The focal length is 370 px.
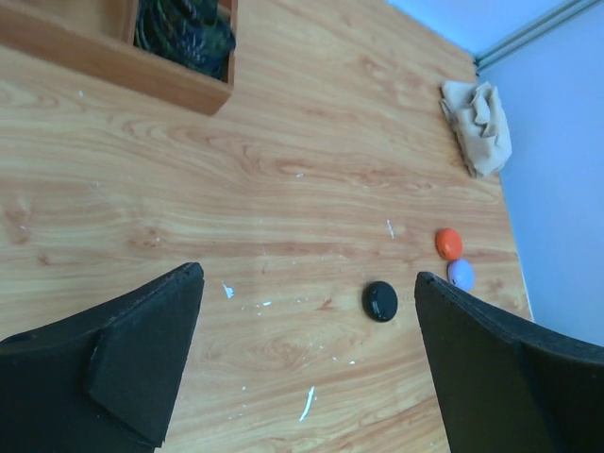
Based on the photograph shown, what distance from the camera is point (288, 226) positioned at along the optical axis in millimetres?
398

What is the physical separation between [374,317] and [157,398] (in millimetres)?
348

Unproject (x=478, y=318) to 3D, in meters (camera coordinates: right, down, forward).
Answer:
(0.044, 0.023, 0.093)

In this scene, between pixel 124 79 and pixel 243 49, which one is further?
pixel 243 49

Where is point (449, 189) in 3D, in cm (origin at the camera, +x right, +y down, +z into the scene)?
(24.0, -6.9, 62.2)

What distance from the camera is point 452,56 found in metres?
0.76

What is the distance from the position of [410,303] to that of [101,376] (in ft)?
1.49

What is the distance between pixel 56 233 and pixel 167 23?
0.621 feet

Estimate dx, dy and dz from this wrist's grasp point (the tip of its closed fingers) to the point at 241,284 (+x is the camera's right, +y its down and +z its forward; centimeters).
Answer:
(-6.2, 3.3, 19.9)

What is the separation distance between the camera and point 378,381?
0.43 metres

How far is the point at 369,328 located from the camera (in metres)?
0.44

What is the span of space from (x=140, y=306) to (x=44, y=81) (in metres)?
0.28

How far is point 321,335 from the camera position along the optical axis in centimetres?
39.2

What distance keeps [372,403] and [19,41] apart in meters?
0.46

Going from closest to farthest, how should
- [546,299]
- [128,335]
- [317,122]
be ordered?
[128,335] → [317,122] → [546,299]

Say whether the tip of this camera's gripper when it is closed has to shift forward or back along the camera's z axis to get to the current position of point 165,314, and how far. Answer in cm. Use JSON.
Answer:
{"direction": "back", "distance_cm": 3.6}

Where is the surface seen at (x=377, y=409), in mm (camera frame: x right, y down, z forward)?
(79, 203, 415)

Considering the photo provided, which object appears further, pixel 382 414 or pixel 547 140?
pixel 547 140

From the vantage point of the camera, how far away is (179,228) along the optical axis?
1.065 ft

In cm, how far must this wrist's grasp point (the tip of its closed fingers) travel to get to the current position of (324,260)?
26.9

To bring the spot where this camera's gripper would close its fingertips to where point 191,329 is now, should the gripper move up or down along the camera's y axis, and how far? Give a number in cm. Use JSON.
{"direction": "down", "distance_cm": 1.9}

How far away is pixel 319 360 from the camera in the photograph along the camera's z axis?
0.38 m

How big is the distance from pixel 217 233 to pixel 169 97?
13.3 cm

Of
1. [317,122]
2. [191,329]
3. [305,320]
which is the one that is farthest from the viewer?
[317,122]

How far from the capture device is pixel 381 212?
49.9 centimetres

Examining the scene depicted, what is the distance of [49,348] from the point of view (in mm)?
65
